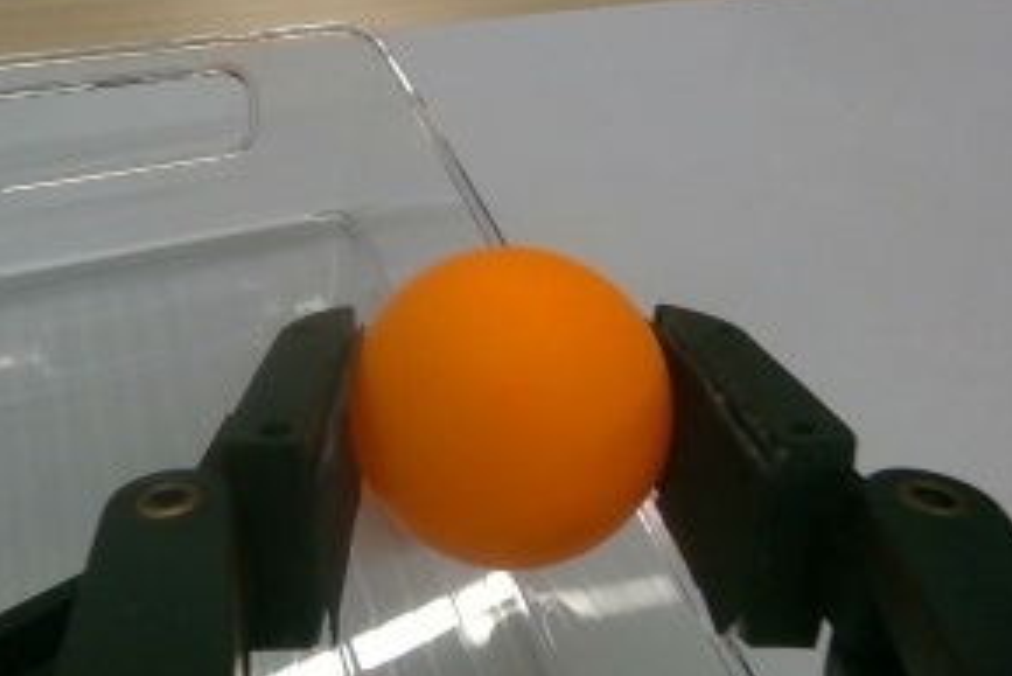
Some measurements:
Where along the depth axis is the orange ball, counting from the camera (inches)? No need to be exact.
3
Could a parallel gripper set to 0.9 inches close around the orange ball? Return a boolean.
False
